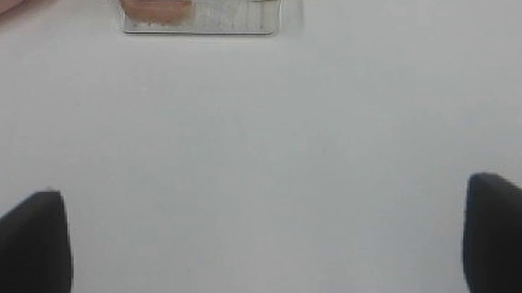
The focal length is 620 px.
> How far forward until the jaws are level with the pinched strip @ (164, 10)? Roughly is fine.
34 cm
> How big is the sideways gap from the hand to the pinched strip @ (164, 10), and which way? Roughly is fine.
left 6 cm
